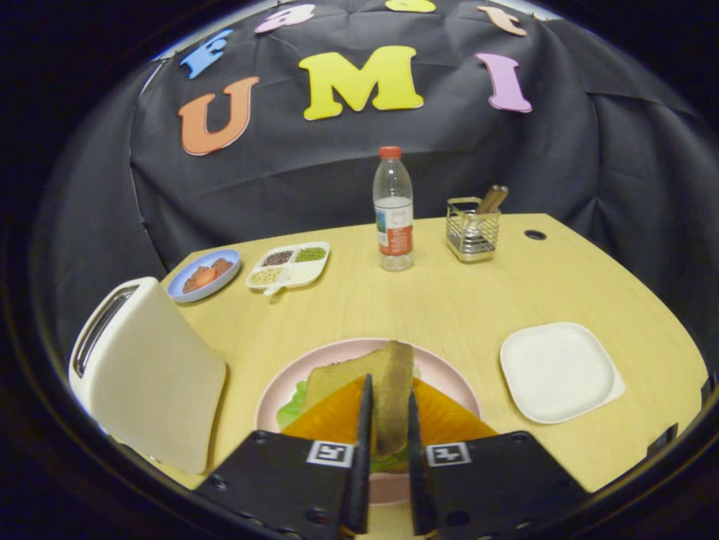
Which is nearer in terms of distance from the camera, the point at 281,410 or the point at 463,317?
the point at 281,410

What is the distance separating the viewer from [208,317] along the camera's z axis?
373mm

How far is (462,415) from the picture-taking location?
3.37 inches

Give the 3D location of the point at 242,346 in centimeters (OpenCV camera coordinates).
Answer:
(-17.1, 12.1, 30.2)

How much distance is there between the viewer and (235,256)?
53.9cm

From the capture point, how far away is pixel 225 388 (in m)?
0.233

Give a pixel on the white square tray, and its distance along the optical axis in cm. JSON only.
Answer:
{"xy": [560, 371], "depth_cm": 17.2}

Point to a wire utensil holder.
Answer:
[472,227]

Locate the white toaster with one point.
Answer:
(142, 369)

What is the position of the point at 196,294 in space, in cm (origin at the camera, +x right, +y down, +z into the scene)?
(-33.7, 5.3, 40.8)

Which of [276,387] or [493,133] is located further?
[493,133]

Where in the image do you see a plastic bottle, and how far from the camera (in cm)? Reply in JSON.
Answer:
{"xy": [393, 210], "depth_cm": 35.8}

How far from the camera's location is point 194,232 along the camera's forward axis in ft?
2.458

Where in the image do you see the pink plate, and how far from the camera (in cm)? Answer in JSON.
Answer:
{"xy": [447, 371], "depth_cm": 19.9}

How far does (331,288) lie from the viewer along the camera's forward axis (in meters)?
0.404

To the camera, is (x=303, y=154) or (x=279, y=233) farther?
(x=279, y=233)

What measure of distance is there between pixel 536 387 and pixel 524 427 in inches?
2.12

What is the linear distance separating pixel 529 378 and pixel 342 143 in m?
0.762

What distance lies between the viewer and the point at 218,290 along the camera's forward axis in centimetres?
45.1

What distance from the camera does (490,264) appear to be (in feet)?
1.336

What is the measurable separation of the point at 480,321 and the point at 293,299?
0.941 feet

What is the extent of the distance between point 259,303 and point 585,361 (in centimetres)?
48.8
